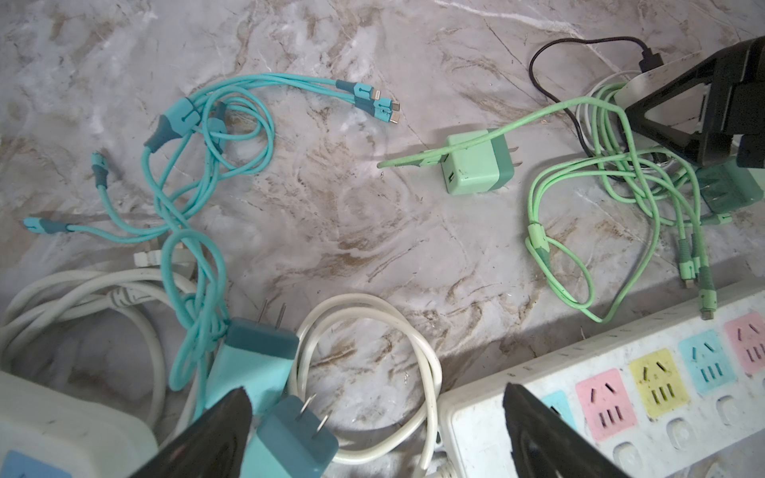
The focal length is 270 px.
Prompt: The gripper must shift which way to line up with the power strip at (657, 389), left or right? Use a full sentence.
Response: Horizontally, the power strip at (657, 389) is offset from the gripper to the right.

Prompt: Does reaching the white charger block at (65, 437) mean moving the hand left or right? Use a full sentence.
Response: In this image, the white charger block at (65, 437) sits on the gripper's left.

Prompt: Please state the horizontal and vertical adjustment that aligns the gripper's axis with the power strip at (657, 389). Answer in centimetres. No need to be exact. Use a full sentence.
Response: Aligning the claw with the power strip at (657, 389) in the gripper's frame takes 18 cm right and 7 cm down.

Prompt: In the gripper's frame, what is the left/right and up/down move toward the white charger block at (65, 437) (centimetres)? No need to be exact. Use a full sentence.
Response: To line the gripper up with the white charger block at (65, 437) in its own frame, it should move 13 cm left and 3 cm down.

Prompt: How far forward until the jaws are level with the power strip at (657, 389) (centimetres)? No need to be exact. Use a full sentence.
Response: The remaining forward travel before the fingers are even with the power strip at (657, 389) is 5 cm.

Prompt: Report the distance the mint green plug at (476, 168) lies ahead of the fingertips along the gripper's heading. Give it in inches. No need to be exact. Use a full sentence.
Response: Ignoring sideways offset, the mint green plug at (476, 168) is ahead of the fingertips along the approach axis by 6 in.

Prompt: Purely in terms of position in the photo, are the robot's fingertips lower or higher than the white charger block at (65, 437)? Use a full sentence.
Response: The robot's fingertips are higher in the photo.

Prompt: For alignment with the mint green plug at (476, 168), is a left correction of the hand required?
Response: No

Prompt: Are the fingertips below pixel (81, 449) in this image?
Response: No.

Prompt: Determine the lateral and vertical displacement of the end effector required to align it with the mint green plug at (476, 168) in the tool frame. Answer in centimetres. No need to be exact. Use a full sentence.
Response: The in-plane displacement from the gripper axis to the mint green plug at (476, 168) amounts to 7 cm right and 5 cm up.

